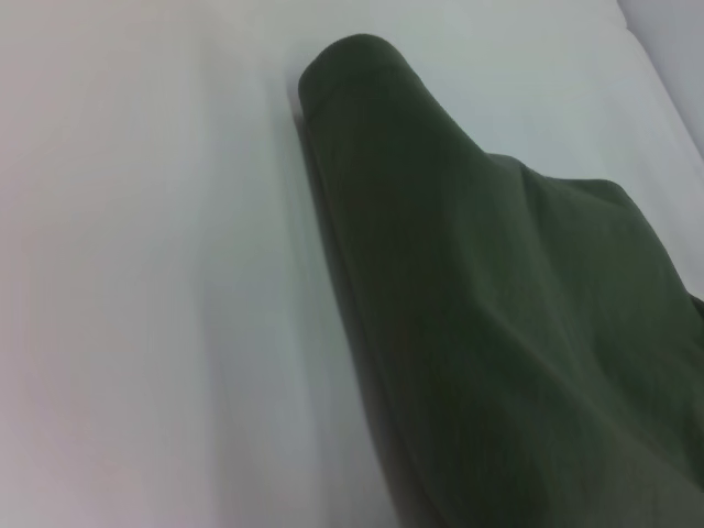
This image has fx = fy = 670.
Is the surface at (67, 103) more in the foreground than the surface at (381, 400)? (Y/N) Y
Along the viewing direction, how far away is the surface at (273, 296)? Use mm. 210
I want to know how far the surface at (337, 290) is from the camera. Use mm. 232
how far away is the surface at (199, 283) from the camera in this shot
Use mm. 192
